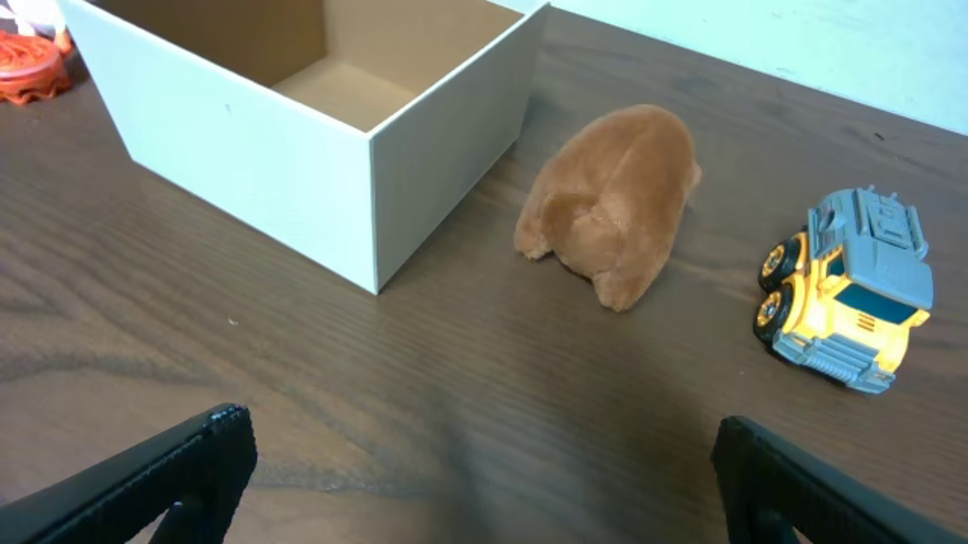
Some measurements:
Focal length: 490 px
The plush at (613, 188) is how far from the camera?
9.6 inches
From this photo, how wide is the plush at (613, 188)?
3.0 inches
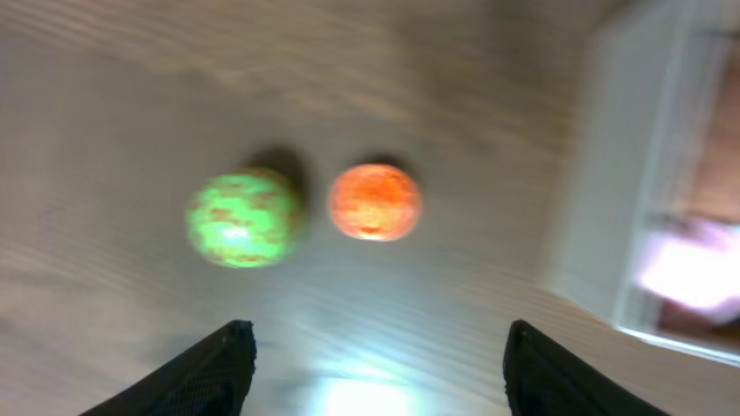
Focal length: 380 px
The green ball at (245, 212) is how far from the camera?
8.7 inches
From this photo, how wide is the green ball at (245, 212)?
2.4 inches
